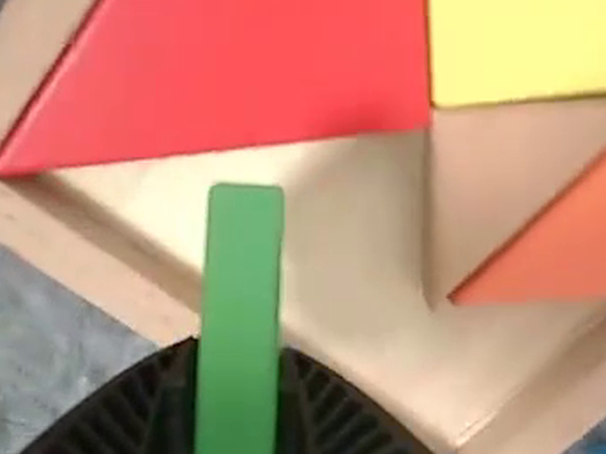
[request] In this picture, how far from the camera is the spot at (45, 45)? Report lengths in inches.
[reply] approximately 4.9 in
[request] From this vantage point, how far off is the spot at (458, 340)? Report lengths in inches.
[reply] approximately 6.1 in
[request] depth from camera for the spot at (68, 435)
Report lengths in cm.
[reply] approximately 9.9 cm
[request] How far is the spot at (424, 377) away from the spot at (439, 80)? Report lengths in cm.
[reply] approximately 6.0 cm
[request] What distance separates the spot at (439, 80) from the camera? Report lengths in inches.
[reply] approximately 5.1 in
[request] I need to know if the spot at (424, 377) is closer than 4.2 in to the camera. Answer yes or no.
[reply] no
